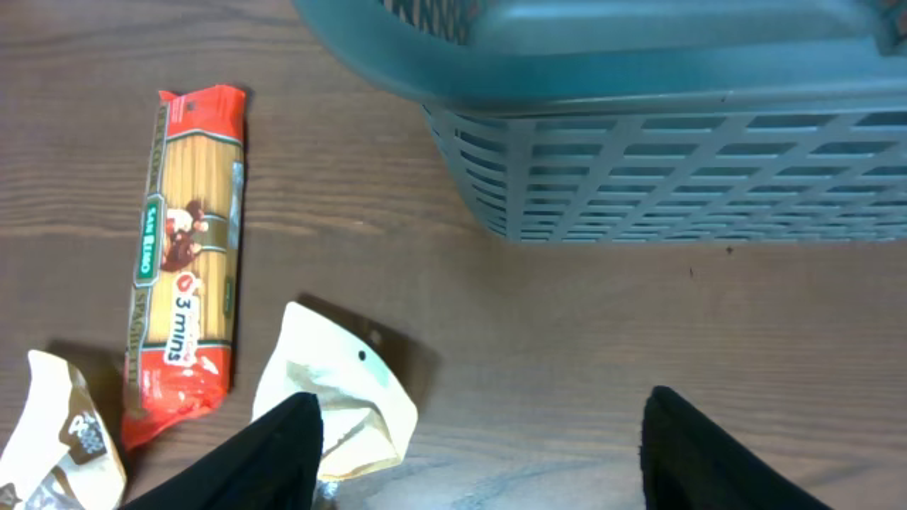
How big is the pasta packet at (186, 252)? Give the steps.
Real size ≈ 27.9 cm
Endpoints: (173, 423), (199, 91)
Size in pixels = sqrt((199 - 173)^2 + (423 - 91)^2) = 333 px
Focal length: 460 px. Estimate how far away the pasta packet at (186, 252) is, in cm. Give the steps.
Distance from the camera = focal length * real size / size in pixels = 460 * 27.9 / 333 = 38.5 cm
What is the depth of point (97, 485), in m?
0.318
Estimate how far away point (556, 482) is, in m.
0.339
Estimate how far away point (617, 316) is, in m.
0.369
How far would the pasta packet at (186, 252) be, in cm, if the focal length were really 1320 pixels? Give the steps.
Distance from the camera = focal length * real size / size in pixels = 1320 * 27.9 / 333 = 110.6 cm
